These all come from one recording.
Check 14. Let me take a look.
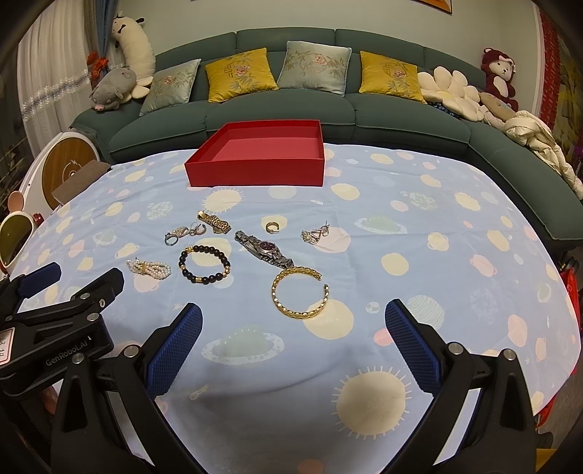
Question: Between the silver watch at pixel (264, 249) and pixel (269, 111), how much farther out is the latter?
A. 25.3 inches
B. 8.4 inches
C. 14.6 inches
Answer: A.

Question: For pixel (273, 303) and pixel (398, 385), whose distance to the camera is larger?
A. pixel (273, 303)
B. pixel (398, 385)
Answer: A.

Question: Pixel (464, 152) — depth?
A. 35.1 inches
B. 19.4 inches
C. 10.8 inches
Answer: A.

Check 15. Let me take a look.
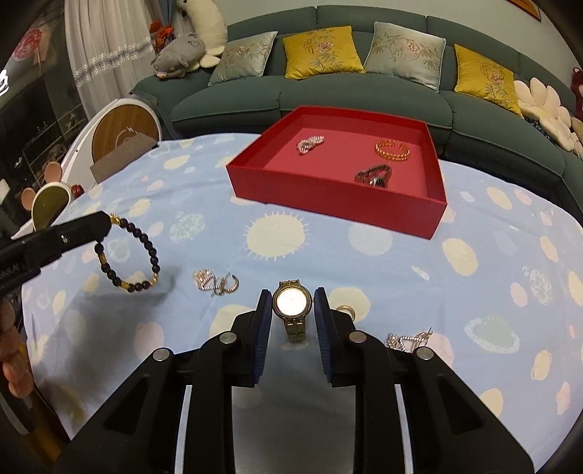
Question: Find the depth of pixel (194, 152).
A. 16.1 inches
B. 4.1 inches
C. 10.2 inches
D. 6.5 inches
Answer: A.

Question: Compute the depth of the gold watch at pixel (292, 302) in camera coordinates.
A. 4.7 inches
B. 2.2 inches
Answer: A.

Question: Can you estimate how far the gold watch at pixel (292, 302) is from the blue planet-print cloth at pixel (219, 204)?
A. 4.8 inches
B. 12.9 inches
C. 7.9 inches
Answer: C.

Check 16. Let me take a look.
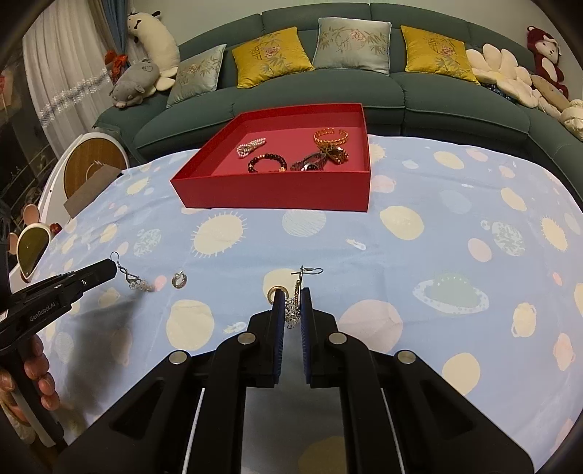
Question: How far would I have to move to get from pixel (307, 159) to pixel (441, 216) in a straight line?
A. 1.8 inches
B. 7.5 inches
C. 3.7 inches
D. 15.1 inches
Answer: B.

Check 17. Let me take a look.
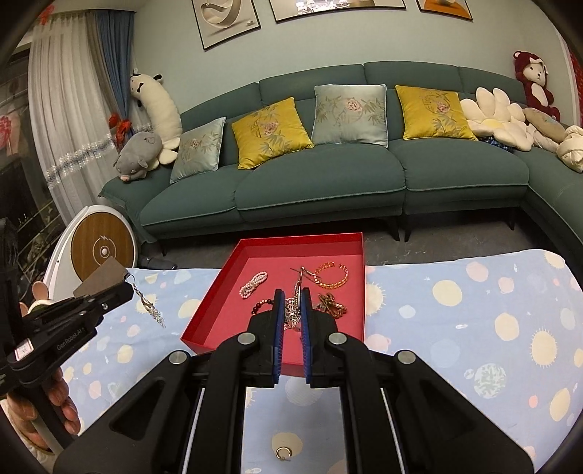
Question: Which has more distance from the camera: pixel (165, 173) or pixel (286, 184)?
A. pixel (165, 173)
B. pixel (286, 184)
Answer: A.

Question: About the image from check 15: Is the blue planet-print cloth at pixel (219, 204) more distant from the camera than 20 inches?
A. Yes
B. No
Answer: B.

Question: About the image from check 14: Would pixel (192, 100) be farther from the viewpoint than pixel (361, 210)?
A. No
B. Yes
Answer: B.

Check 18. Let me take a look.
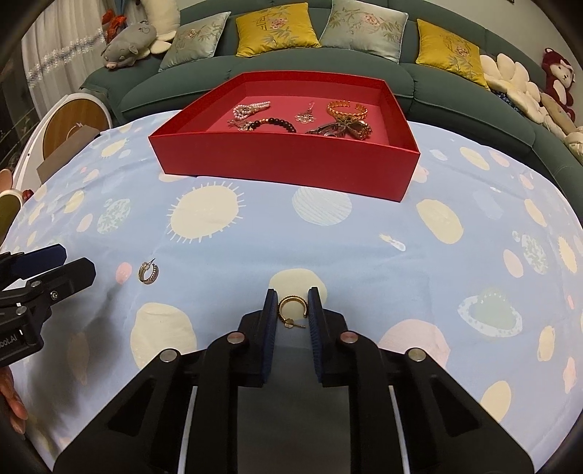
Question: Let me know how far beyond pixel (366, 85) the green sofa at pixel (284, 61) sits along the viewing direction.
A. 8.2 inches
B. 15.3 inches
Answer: B.

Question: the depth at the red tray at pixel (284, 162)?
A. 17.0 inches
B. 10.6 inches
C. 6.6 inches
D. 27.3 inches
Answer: C.

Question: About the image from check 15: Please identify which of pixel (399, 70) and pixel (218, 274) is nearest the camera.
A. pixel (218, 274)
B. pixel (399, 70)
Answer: A.

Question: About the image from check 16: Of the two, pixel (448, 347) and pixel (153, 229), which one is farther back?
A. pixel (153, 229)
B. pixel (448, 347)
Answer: A.

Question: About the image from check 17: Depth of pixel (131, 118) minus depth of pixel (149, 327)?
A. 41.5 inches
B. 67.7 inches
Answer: A.

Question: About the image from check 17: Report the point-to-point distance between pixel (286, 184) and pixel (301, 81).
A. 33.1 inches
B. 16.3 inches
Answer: A.

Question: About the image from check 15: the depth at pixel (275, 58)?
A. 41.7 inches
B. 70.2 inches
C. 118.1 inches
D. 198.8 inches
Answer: A.

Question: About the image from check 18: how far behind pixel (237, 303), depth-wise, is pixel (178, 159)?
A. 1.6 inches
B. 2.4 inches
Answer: B.

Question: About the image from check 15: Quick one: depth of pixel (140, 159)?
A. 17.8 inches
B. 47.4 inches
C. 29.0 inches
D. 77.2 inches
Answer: A.

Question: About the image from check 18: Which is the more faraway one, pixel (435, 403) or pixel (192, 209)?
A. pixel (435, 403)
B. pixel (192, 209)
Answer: B.

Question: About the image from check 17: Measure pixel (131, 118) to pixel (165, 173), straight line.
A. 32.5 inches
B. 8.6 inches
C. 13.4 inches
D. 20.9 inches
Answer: A.

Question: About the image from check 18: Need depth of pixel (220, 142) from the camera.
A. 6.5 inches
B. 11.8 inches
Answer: A.

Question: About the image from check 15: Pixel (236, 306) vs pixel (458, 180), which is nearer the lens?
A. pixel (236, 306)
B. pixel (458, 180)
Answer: A.

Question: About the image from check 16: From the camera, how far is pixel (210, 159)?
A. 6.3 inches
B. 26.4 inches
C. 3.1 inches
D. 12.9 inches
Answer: D.

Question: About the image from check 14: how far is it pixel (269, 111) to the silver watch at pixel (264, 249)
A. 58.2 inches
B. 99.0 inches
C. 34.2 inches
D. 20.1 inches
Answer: C.

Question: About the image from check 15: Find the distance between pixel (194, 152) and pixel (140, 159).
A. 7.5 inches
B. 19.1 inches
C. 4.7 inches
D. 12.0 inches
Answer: A.

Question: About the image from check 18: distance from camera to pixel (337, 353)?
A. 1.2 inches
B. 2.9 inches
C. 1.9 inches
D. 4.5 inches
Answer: B.

